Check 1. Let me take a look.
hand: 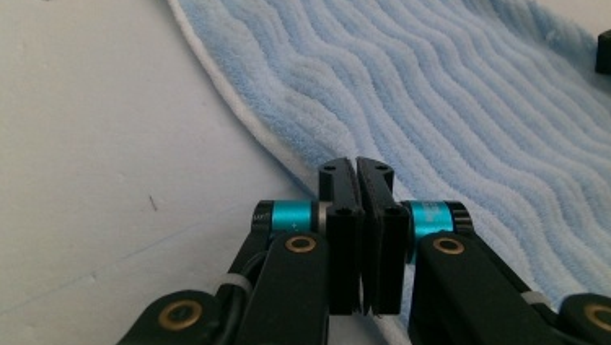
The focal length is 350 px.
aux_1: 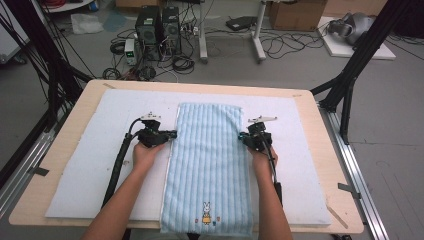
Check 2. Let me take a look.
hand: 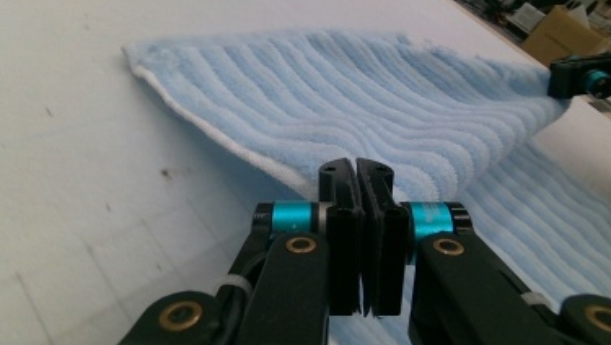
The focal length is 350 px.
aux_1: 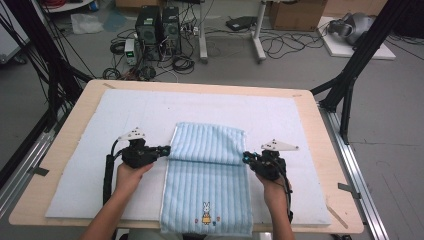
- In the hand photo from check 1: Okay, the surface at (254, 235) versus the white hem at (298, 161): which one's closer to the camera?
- The surface at (254, 235).
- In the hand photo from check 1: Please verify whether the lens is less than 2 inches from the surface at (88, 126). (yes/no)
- No.
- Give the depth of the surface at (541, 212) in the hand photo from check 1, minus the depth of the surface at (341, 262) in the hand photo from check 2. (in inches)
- 2.5 inches.
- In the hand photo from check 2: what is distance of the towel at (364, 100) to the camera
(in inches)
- 9.4 inches.
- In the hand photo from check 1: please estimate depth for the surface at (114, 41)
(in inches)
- 5.4 inches.
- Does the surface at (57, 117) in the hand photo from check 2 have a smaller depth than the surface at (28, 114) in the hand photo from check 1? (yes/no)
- No.
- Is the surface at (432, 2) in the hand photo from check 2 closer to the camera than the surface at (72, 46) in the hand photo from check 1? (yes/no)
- No.
